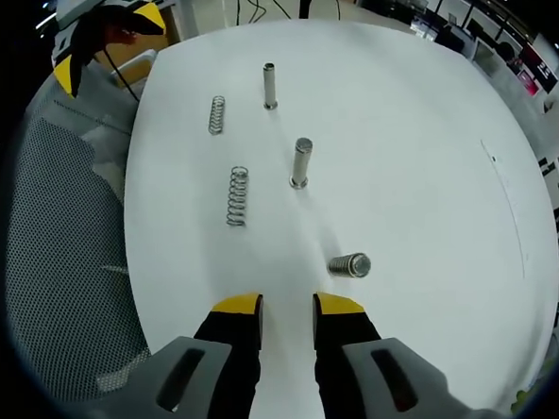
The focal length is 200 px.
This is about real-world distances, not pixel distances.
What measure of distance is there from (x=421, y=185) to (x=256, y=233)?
0.182m

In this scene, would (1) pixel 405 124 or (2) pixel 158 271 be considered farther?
(1) pixel 405 124

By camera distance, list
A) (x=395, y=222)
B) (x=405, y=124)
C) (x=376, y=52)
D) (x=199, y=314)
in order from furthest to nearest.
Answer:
(x=376, y=52) → (x=405, y=124) → (x=395, y=222) → (x=199, y=314)

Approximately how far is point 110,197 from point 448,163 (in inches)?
17.48

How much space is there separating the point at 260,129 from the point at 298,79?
10.8 cm

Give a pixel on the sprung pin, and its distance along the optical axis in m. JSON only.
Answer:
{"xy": [350, 264], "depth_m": 0.107}

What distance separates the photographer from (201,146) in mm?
195

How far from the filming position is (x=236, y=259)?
158mm

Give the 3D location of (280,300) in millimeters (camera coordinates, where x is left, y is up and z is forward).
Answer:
(-1, -72, 147)

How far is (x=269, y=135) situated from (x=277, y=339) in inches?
7.52

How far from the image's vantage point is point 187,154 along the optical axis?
0.192 metres

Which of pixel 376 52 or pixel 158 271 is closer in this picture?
pixel 158 271

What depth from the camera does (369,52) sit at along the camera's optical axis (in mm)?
275

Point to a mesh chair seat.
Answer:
[66, 230]

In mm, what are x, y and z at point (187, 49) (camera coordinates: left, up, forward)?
(195, 336, 286)

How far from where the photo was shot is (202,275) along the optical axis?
15.3 cm

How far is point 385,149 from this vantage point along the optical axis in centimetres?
19.3

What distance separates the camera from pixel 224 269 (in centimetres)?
15.5

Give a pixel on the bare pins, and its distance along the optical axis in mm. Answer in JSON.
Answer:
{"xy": [270, 85], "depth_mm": 181}

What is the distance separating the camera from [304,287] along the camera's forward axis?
5.91 inches
